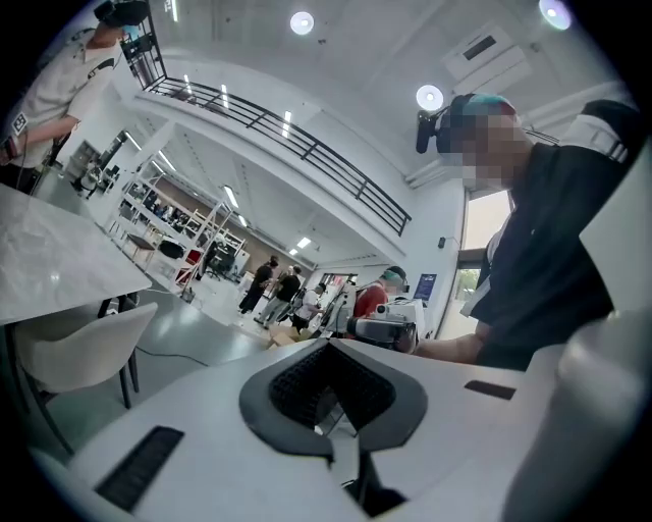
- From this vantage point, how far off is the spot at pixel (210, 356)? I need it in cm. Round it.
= 118
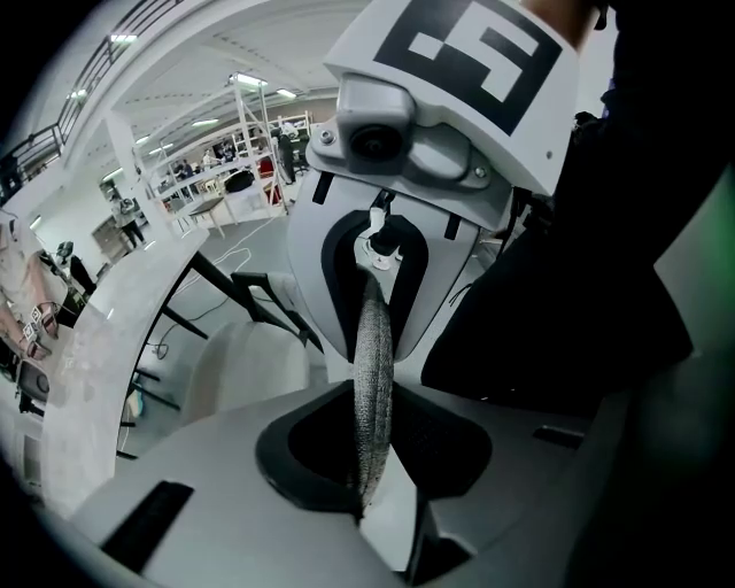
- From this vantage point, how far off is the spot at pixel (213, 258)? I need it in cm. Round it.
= 148
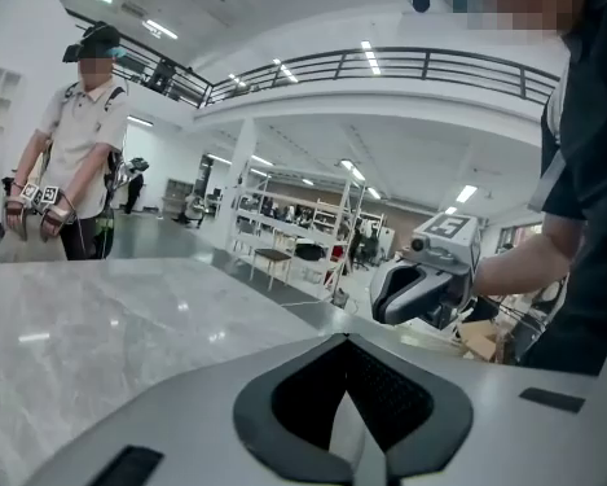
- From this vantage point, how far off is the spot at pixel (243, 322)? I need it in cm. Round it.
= 48
